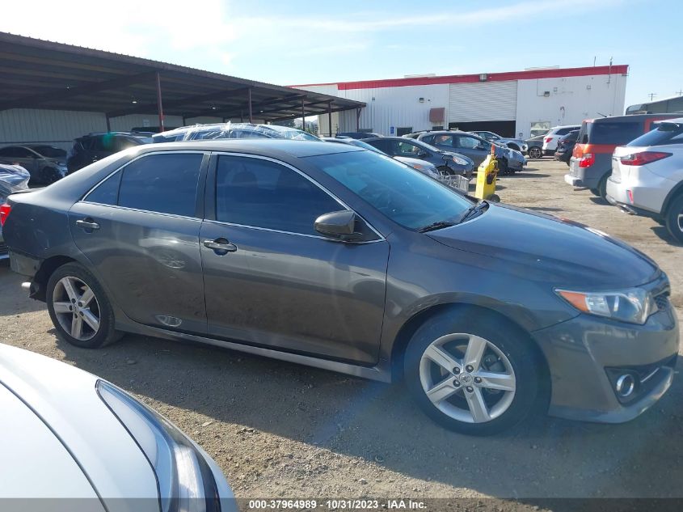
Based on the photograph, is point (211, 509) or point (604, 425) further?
point (604, 425)

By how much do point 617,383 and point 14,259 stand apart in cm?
444

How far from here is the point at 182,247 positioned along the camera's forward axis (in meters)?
3.34

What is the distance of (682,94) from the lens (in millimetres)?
24969

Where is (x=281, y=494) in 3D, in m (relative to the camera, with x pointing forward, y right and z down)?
(2.41, -0.29, 1.14)

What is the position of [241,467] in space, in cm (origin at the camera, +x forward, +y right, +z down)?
(262, -52, 109)

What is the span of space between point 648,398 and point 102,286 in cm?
359

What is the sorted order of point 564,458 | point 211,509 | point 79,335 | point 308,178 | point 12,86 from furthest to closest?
point 12,86 > point 79,335 > point 308,178 > point 564,458 > point 211,509

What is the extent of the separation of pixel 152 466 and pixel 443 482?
4.95 feet

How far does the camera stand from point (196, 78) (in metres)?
19.3

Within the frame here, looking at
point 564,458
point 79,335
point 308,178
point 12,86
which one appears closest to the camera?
point 564,458

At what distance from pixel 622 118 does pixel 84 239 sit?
10626mm

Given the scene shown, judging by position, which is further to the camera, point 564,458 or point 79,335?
point 79,335

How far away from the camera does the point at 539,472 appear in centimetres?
252

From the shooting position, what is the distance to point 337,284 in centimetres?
289

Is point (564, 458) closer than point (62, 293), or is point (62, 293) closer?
point (564, 458)

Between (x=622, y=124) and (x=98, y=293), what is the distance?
10.6 m

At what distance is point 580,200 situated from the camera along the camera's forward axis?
11.9 m

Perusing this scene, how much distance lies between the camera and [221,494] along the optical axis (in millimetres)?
1650

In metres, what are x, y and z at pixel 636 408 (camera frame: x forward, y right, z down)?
(2.52, 1.48, 0.76)

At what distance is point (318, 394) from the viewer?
10.8ft

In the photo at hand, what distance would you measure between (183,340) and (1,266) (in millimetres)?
4866

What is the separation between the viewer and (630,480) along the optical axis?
2447 millimetres
